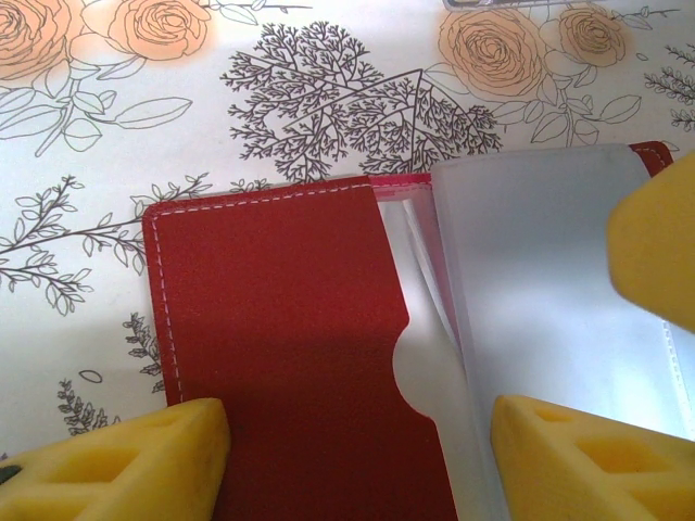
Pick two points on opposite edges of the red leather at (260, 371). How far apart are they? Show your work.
True size ≈ 5.5 cm
Edge pixels: (167, 392), (394, 342)
Apparent size = √((394 − 167)² + (392 − 342)²) = 232 px
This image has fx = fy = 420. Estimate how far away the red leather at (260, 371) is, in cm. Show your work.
Depth = focal length × true size / apparent size = 420 × 5.5 / 232 = 10.0 cm
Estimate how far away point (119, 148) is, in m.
0.11
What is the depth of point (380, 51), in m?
0.13
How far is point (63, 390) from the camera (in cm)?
9.4
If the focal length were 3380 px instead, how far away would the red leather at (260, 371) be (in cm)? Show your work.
Depth = focal length × true size / apparent size = 3380 × 5.5 / 232 = 80.1 cm
